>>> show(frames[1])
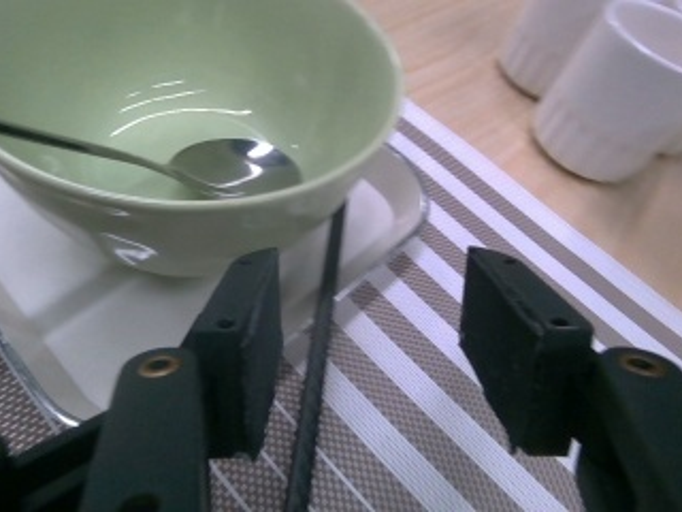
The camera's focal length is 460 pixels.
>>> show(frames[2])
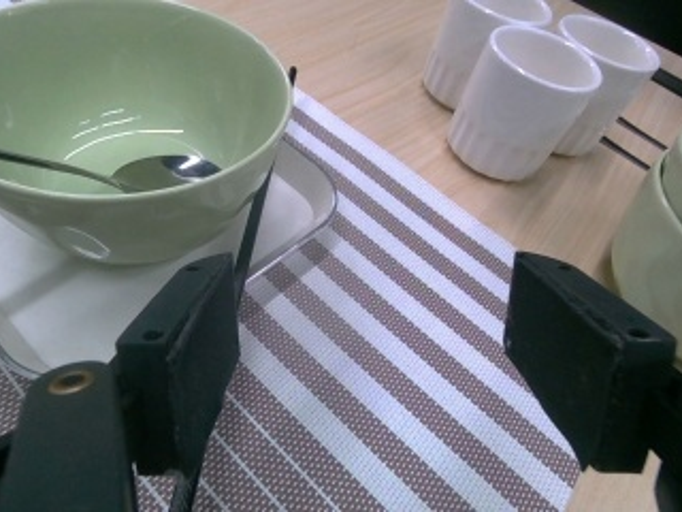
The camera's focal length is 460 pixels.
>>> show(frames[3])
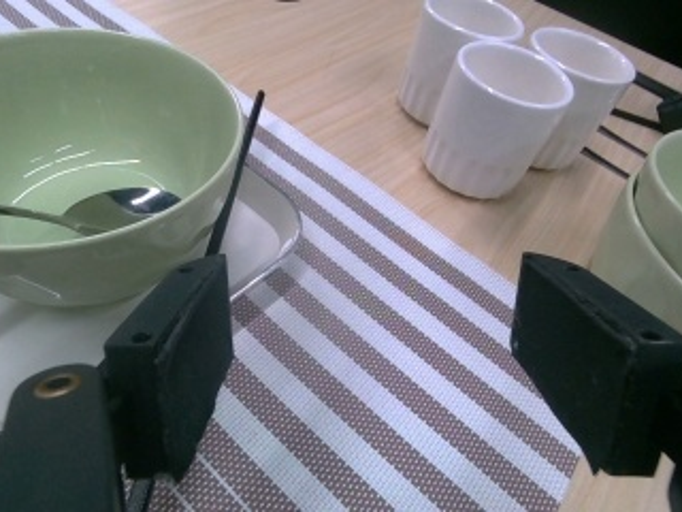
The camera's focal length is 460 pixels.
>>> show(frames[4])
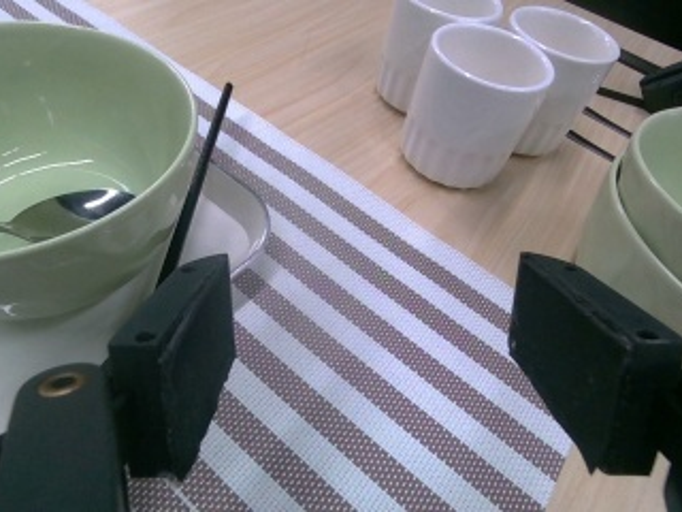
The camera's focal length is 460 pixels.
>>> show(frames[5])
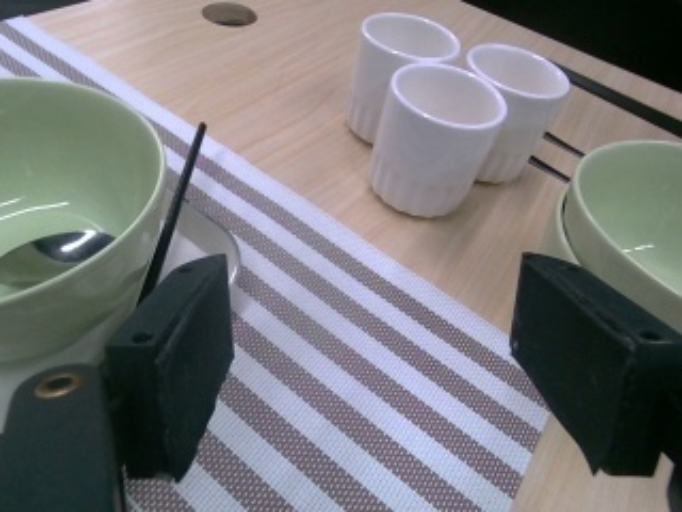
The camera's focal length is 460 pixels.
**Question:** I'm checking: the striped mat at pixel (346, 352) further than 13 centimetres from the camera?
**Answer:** Yes.

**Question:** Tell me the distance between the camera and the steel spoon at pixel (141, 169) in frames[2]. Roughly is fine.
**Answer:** 19 centimetres.

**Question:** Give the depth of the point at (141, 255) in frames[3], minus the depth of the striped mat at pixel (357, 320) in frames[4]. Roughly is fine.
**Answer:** -5 centimetres.

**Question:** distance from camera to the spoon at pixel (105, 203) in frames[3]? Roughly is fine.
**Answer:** 19 centimetres.

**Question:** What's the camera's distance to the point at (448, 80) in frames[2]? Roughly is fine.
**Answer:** 31 centimetres.

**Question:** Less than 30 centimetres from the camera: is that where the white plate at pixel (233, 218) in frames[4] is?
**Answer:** Yes.

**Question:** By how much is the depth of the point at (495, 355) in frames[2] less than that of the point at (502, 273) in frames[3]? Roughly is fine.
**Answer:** 4 centimetres.

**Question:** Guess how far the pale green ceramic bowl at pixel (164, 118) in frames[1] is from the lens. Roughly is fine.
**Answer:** 18 centimetres.

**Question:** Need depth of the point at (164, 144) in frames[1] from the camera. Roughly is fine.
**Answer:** 18 centimetres.

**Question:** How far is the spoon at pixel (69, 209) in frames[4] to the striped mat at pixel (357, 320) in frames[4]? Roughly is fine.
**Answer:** 12 centimetres.

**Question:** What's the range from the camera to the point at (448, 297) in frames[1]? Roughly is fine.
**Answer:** 18 centimetres.

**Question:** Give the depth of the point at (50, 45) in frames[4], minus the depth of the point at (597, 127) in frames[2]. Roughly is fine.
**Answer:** -11 centimetres.

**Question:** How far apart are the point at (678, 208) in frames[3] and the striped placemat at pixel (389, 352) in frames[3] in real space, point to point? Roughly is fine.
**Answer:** 12 centimetres.

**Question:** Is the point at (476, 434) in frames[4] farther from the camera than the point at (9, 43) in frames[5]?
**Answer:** No.

